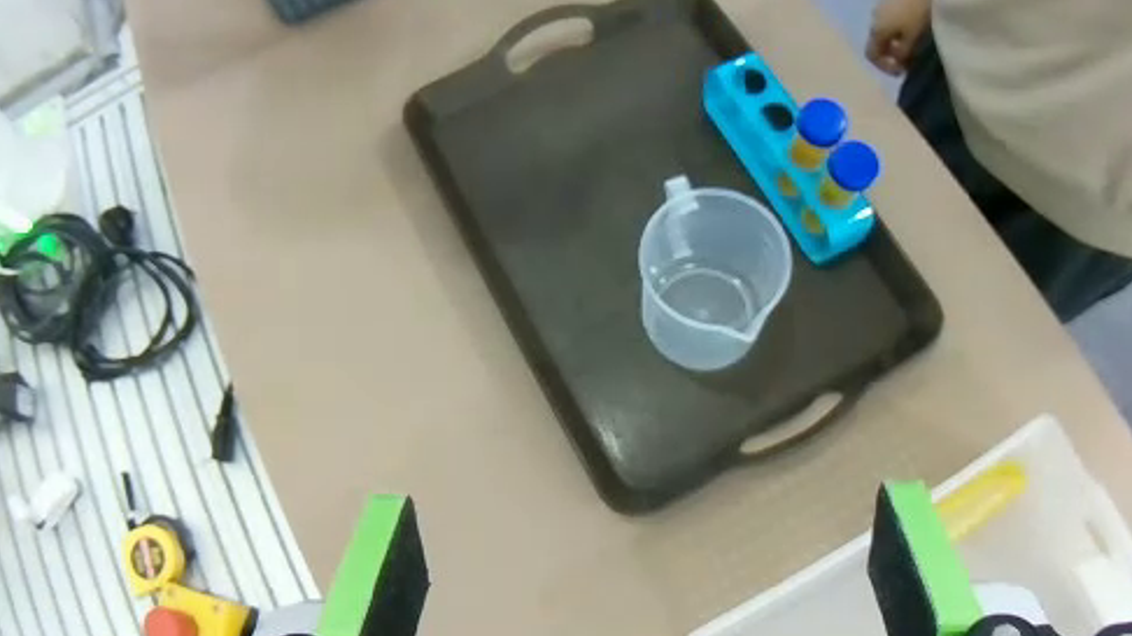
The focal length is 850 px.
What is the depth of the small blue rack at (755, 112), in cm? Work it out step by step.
Actual span ~ 17.4 cm
Edges: (723, 64), (850, 248)
Span in the image = sqrt((850 - 723)**2 + (248 - 64)**2) = 224 px
Depth = focal length * actual span / span in the image = 850 * 17.4 / 224 = 66.0 cm
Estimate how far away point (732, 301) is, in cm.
62.7
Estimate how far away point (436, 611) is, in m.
0.550
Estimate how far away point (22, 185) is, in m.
0.759
